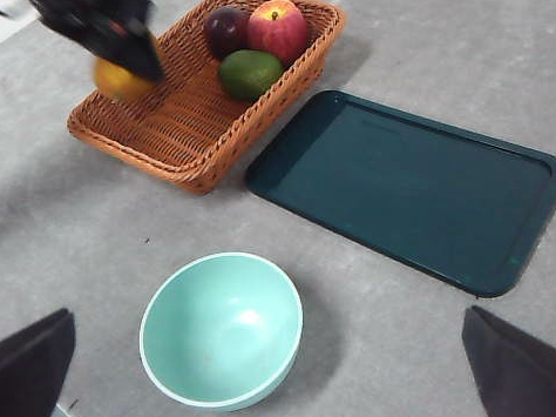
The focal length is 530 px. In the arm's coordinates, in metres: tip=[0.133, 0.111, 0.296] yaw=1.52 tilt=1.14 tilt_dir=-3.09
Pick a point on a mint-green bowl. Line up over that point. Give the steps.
Mint-green bowl: pixel (222, 329)
Spot straight below the gripper: below the picture
Offset right in the picture ≈ -0.098 m
Offset up in the picture ≈ 0.156 m
Picture right, in the arm's axes = (cos(yaw), sin(yaw)) = (cos(1.52), sin(1.52)) = (0.051, 0.999)
Picture up, in the arm's axes = (-sin(yaw), cos(yaw)) = (-0.999, 0.051)
Move = offset right × picture right + offset up × picture up = -0.098 × (0.051, 0.999) + 0.156 × (-0.999, 0.051) = (-0.161, -0.090) m
Goal = tip + move = (0.133, 0.111) + (-0.161, -0.090) = (-0.028, 0.021) m
Length of the move = √((-0.161)² + (-0.090)²) = 0.184 m
Lined up before the move (within 0.02 m)? 0.184 ≥ 0.02, so no
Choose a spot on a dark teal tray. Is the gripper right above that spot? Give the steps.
Dark teal tray: pixel (411, 187)
Spot straight below the gripper: below the picture
Offset right in the picture ≈ 0.077 m
Offset up in the picture ≈ 0.281 m
Picture right, in the arm's axes = (cos(yaw), sin(yaw)) = (cos(1.52), sin(1.52)) = (0.051, 0.999)
Picture up, in the arm's axes = (-sin(yaw), cos(yaw)) = (-0.999, 0.051)
Move = offset right × picture right + offset up × picture up = 0.077 × (0.051, 0.999) + 0.281 × (-0.999, 0.051) = (-0.277, 0.091) m
Goal = tip + move = (0.133, 0.111) + (-0.277, 0.091) = (-0.144, 0.202) m
Length of the move = √((-0.277)² + 0.091²) = 0.292 m
Lined up (within 0.02 m)? 0.292 ≥ 0.02, so no
